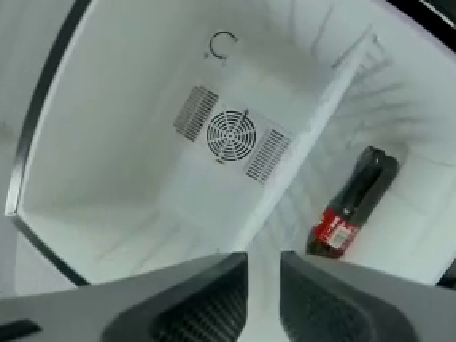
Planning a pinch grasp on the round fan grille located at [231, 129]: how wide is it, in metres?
About 0.077 m

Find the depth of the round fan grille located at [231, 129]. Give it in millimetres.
About 378 mm

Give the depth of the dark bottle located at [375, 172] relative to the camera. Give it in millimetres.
About 331 mm

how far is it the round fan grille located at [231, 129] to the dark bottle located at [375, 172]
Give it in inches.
About 9.0 in

